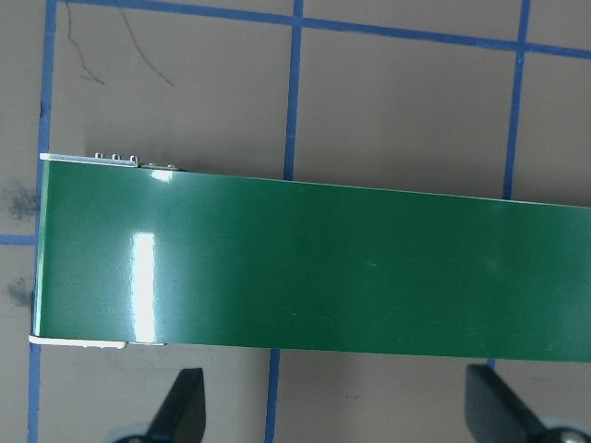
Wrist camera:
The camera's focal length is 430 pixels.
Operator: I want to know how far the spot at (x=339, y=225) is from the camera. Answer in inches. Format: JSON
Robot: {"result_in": 15.0}
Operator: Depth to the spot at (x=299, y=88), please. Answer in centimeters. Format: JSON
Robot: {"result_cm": 44.0}
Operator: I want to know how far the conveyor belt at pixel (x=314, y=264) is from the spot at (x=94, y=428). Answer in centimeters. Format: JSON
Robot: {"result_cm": 28.9}
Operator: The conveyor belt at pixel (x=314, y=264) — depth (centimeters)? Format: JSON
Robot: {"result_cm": 38.0}
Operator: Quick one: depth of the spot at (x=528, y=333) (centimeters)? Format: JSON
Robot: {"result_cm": 40.1}
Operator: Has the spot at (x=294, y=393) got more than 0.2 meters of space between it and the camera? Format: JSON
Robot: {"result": true}
